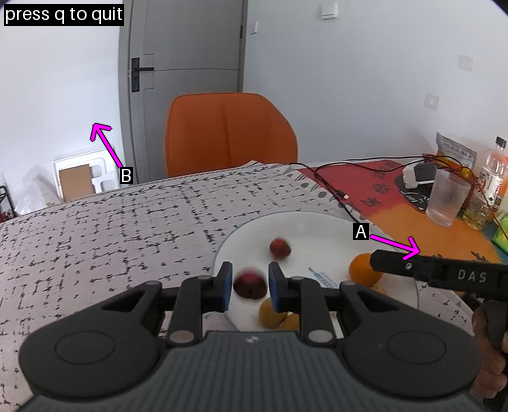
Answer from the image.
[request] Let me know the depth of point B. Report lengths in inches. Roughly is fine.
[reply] Maybe 48 inches.
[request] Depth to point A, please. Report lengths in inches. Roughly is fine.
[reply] About 12 inches.
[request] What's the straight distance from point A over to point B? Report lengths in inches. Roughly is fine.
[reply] About 66 inches apart.
